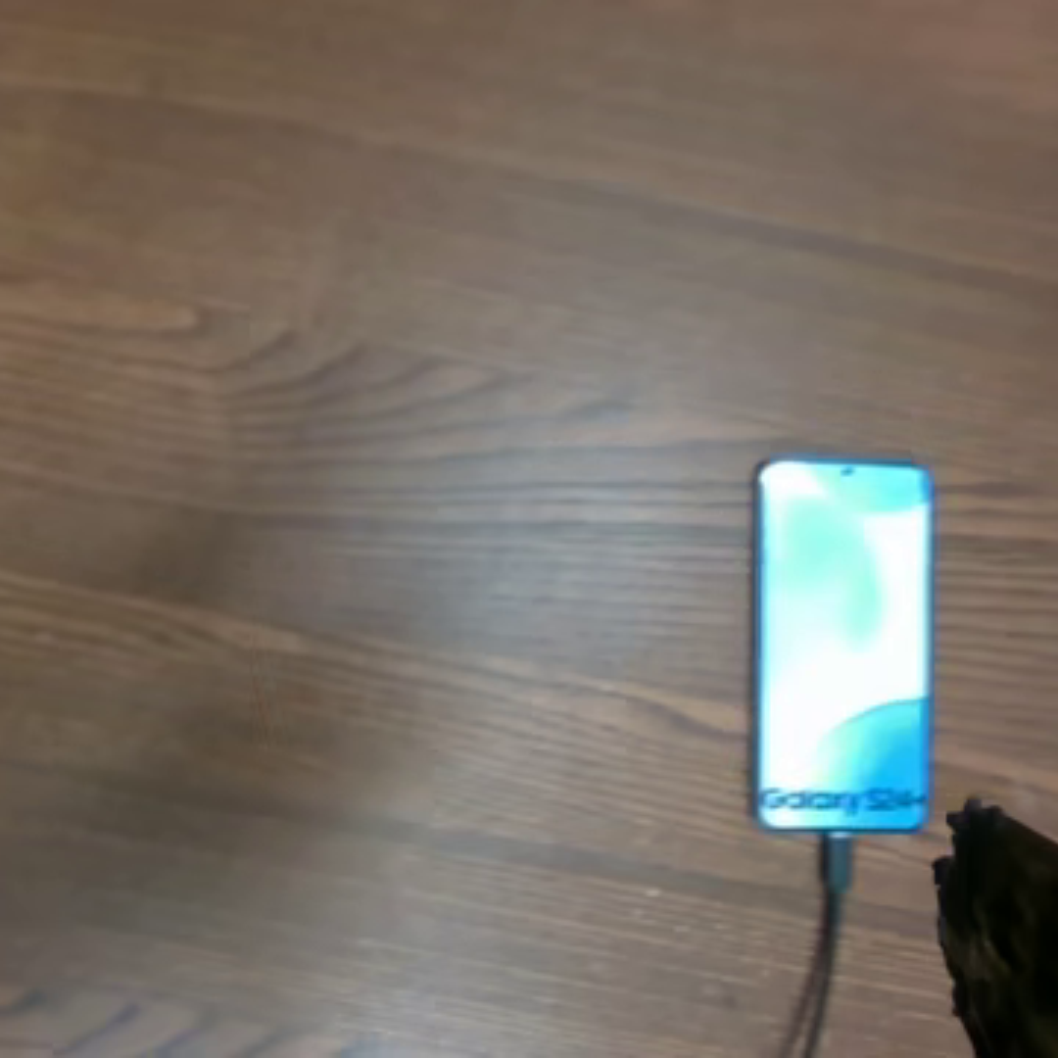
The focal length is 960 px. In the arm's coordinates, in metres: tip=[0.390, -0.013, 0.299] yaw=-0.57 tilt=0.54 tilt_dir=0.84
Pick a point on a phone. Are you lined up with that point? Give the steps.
Phone: pixel (844, 509)
Spot straight below the gripper: (358, 663)
Offset right in the picture ≈ 0.205 m
Offset up in the picture ≈ 0.067 m
Picture right, in the arm's axes = (cos(yaw), sin(yaw)) = (cos(-0.57), sin(-0.57)) = (0.842, -0.540)
Picture up, in the arm's axes = (-sin(yaw), cos(yaw)) = (0.540, 0.842)
Move = offset right · picture right + offset up · picture up = 0.205 · (0.842, -0.540) + 0.067 · (0.540, 0.842) = (0.209, -0.054) m
Target = tip + move = (0.390, -0.013) + (0.209, -0.054) = (0.599, -0.067) m
Length of the move = √(0.209² + (-0.054)²) = 0.216 m
Lined up (within 0.02 m)? 0.216 ≥ 0.02, so no
